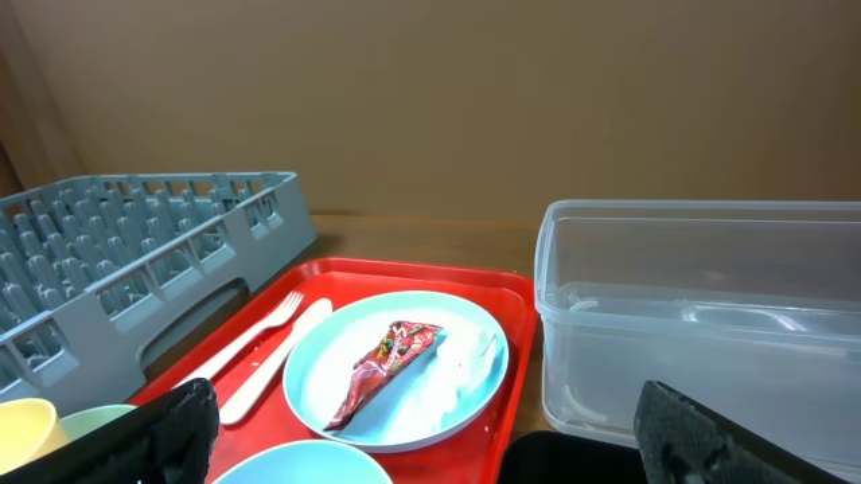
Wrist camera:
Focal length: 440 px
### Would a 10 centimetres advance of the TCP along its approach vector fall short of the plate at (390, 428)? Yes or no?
Yes

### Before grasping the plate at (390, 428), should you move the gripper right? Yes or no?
No

